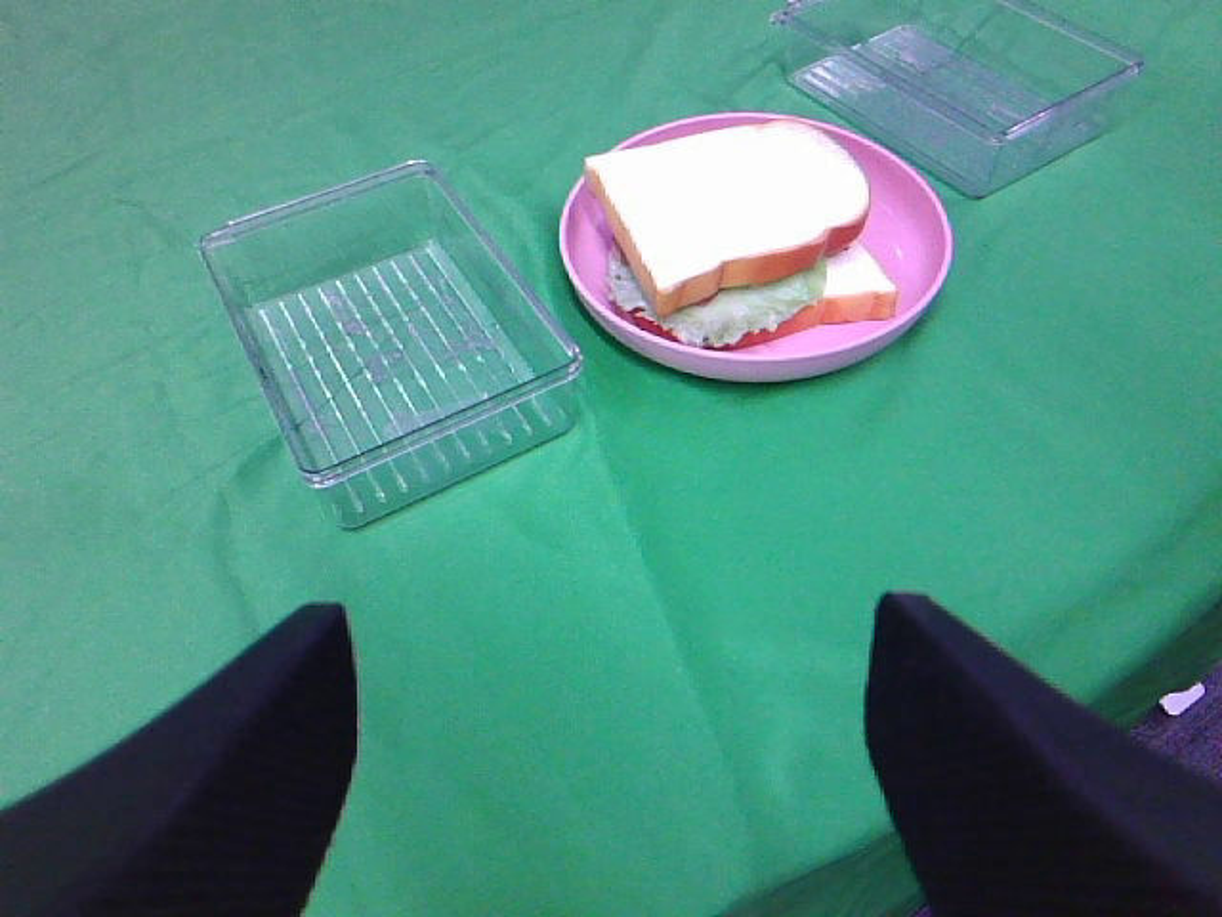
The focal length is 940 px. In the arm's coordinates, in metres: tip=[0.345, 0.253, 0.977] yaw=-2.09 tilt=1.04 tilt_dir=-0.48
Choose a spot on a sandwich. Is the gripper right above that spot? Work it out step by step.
Sandwich: at (736, 191)
Going straight down, the gripper lands: below the picture
Gap right in the picture ≈ 0.063 m
Gap up in the picture ≈ 0.356 m
Picture right, in the arm's axes = (cos(yaw), sin(yaw)) = (cos(-2.09), sin(-2.09)) = (-0.496, -0.868)
Picture up, in the arm's axes = (-sin(yaw), cos(yaw)) = (0.868, -0.496)
Move = gap right × picture right + gap up × picture up = 0.063 × (-0.496, -0.868) + 0.356 × (0.868, -0.496) = (0.278, -0.231) m
New position = tip + move = (0.345, 0.253) + (0.278, -0.231) = (0.623, 0.022) m
Length of the move = √(0.278² + (-0.231)²) = 0.361 m
Lined up (within 0.02 m)? 0.361 ≥ 0.02, so no
